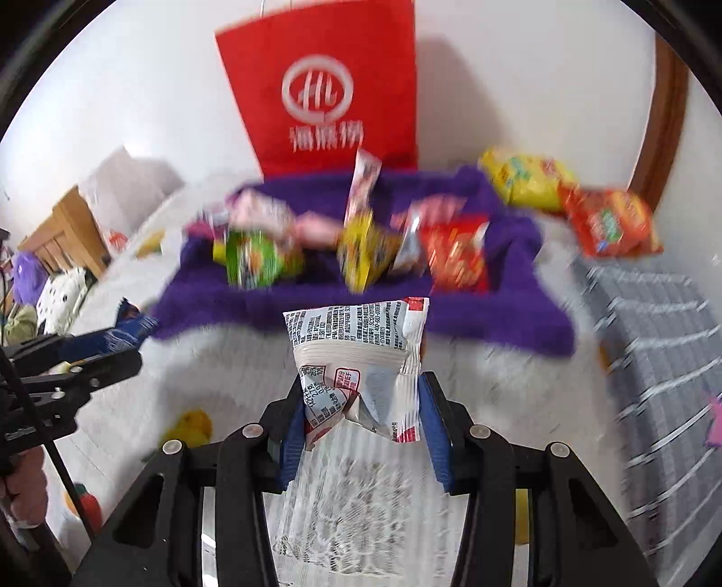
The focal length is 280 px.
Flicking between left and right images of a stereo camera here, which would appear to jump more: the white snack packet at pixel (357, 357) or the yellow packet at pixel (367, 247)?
the white snack packet
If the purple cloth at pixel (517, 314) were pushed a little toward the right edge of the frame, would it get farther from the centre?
yes
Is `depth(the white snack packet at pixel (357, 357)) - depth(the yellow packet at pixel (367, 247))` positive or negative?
negative
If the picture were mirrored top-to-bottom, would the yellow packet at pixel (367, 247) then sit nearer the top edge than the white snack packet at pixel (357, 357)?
no
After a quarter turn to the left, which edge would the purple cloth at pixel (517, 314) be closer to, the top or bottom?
top
